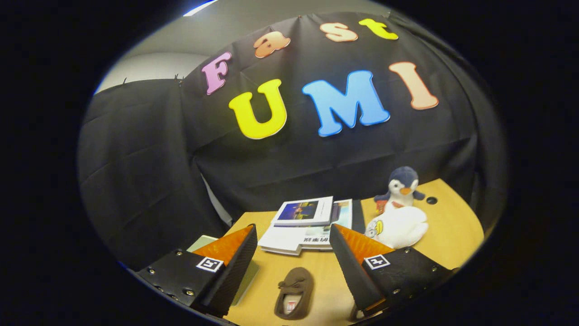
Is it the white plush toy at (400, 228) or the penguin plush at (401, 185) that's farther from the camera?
penguin plush
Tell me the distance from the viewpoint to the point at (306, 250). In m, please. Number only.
0.468
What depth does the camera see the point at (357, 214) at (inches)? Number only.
19.9
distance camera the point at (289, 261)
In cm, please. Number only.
43.1
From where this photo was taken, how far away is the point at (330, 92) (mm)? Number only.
578
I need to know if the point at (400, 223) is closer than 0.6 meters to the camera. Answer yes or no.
yes
